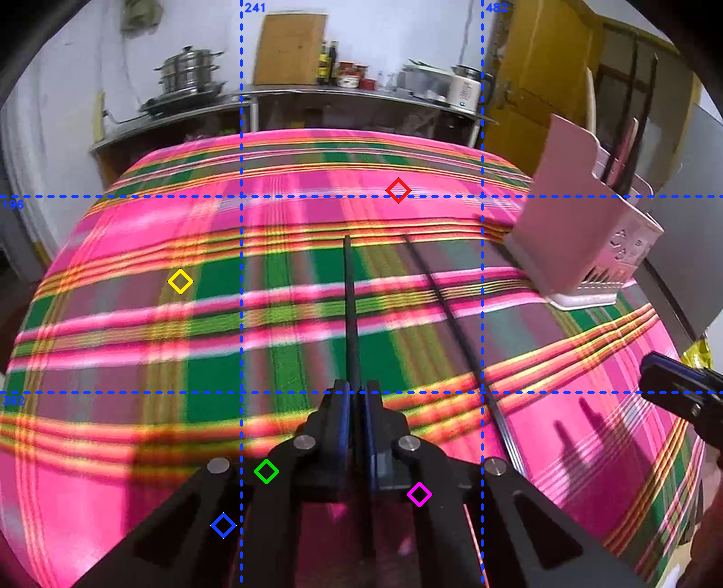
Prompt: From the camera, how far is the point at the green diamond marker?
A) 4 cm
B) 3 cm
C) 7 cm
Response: C

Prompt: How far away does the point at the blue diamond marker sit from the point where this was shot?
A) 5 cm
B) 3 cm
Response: A

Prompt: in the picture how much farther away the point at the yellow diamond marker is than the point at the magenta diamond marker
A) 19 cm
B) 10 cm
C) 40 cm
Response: B

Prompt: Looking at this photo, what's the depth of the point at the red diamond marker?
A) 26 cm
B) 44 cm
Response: A

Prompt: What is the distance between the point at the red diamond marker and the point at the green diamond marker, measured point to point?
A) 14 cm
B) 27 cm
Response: B

